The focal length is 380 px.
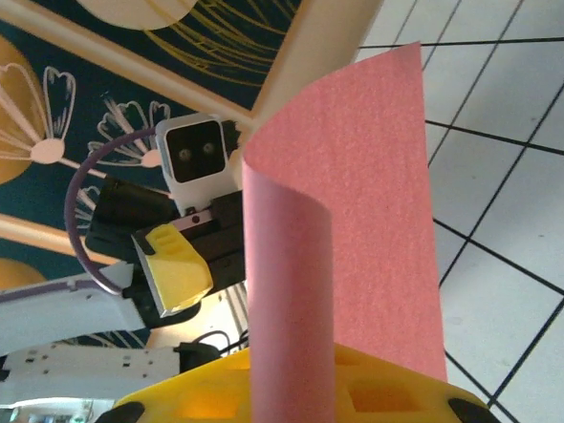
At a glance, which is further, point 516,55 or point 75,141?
point 75,141

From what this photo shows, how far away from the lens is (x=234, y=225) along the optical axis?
0.952 feet

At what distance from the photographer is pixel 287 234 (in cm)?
4.9

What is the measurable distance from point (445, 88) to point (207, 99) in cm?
41.5

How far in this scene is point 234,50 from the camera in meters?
0.683

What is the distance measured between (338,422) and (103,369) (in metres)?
0.481

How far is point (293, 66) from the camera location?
28.33 inches

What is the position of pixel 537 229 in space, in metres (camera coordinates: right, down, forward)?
(0.212, 0.015, 0.309)

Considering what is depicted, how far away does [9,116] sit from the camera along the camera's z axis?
61.3 centimetres

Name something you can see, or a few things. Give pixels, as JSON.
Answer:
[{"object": "sheet", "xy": [360, 218]}]

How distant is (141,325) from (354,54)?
1.878ft

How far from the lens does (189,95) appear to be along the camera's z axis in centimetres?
68.4

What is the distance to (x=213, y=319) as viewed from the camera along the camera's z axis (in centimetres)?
85.4

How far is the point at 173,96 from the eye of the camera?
2.223 ft

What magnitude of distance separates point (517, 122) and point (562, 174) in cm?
7.4

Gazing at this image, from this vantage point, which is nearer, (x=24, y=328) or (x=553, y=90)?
(x=553, y=90)

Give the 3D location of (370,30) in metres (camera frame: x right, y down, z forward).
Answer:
(0.154, -0.317, 0.663)

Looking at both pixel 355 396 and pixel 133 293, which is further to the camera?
pixel 133 293
